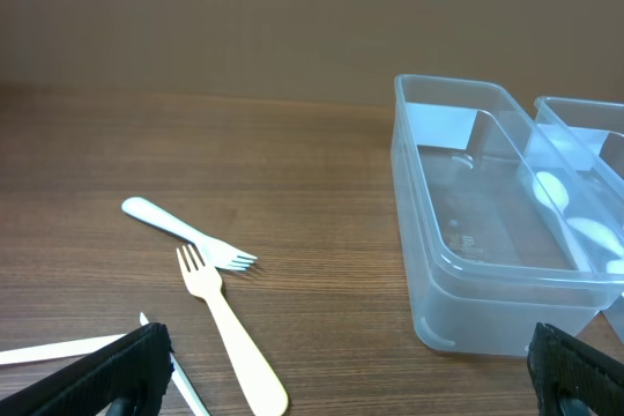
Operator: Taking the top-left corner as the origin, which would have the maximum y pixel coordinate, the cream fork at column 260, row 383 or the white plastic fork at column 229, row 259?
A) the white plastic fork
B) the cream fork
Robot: B
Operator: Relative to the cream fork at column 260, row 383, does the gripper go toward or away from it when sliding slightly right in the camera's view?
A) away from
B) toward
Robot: A
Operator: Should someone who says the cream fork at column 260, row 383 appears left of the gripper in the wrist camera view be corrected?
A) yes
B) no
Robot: B
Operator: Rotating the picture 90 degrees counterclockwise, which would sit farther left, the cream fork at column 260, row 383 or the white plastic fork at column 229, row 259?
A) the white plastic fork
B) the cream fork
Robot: A
